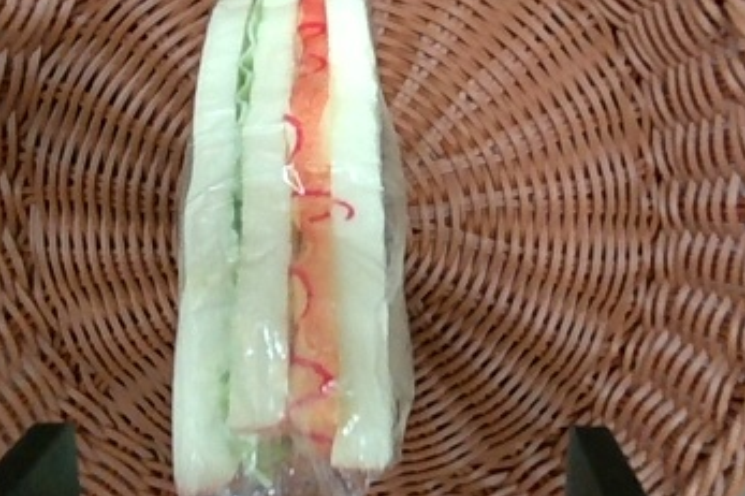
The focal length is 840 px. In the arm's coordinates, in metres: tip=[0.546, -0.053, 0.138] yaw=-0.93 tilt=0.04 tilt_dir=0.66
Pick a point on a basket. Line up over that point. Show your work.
Basket: at (602, 86)
Going straight down, the gripper lands at: (332, 413)
Error right in the picture ≈ 0.084 m
Error up in the picture ≈ 0.066 m
Picture right, in the arm's axes = (cos(yaw), sin(yaw)) = (cos(-0.93), sin(-0.93)) = (0.598, -0.802)
Picture up, in the arm's axes = (-sin(yaw), cos(yaw)) = (0.802, 0.598)
Move = error right * picture right + error up * picture up = 0.084 * (0.598, -0.802) + 0.066 * (0.802, 0.598) = (0.103, -0.028) m
Target = tip + move = (0.546, -0.053) + (0.103, -0.028) = (0.649, -0.081) m
Distance to move = sqrt(0.103^2 + (-0.028)^2) = 0.107 m
Lined up to begin with (within 0.02 m)? 0.107 >= 0.02, so no
